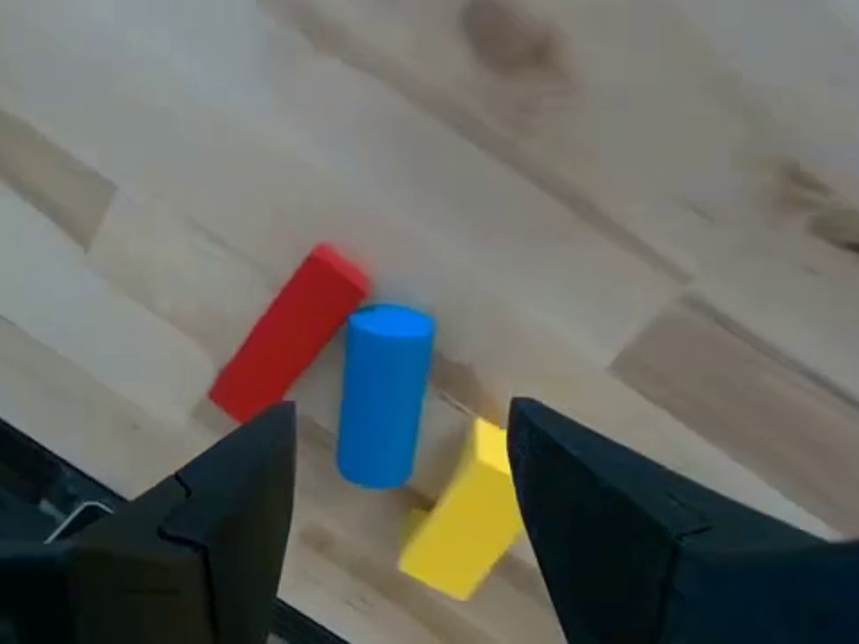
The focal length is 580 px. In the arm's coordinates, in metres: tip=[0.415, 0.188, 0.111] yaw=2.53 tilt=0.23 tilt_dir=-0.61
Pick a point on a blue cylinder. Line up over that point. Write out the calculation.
Blue cylinder: at (391, 330)
Spot straight below the gripper: (453, 271)
Error right in the picture ≈ -0.018 m
Error up in the picture ≈ -0.015 m
Picture right, in the arm's axes = (cos(yaw), sin(yaw)) = (cos(2.53), sin(2.53)) = (-0.819, 0.574)
Picture up, in the arm's axes = (-sin(yaw), cos(yaw)) = (-0.574, -0.819)
Move = error right · picture right + error up · picture up = -0.018 · (-0.819, 0.574) + (-0.015) · (-0.574, -0.819) = (0.023, 0.002) m
Target = tip + move = (0.415, 0.188) + (0.023, 0.002) = (0.438, 0.190) m
Length of the move = √(0.023² + 0.002²) = 0.023 m
Lined up already (within 0.02 m)? 0.023 ≥ 0.02, so no
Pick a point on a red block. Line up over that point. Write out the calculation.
Red block: at (324, 292)
Spot straight below the gripper: (453, 271)
Error right in the picture ≈ -0.043 m
Error up in the picture ≈ -0.005 m
Picture right, in the arm's axes = (cos(yaw), sin(yaw)) = (cos(2.53), sin(2.53)) = (-0.819, 0.574)
Picture up, in the arm's axes = (-sin(yaw), cos(yaw)) = (-0.574, -0.819)
Move = error right · picture right + error up · picture up = -0.043 · (-0.819, 0.574) + (-0.005) · (-0.574, -0.819) = (0.038, -0.021) m
Target = tip + move = (0.415, 0.188) + (0.038, -0.021) = (0.453, 0.167) m
Length of the move = √(0.038² + (-0.021)²) = 0.043 m
Lined up already (within 0.02 m)? 0.043 ≥ 0.02, so no
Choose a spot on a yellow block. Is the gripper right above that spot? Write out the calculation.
Yellow block: at (459, 539)
Spot straight below the gripper: (453, 271)
Error right in the picture ≈ 0.011 m
Error up in the picture ≈ -0.094 m
Picture right, in the arm's axes = (cos(yaw), sin(yaw)) = (cos(2.53), sin(2.53)) = (-0.819, 0.574)
Picture up, in the arm's axes = (-sin(yaw), cos(yaw)) = (-0.574, -0.819)
Move = error right · picture right + error up · picture up = 0.011 · (-0.819, 0.574) + (-0.094) · (-0.574, -0.819) = (0.045, 0.083) m
Target = tip + move = (0.415, 0.188) + (0.045, 0.083) = (0.460, 0.271) m
Length of the move = √(0.045² + 0.083²) = 0.094 m
Lined up (within 0.02 m)? 0.094 ≥ 0.02, so no
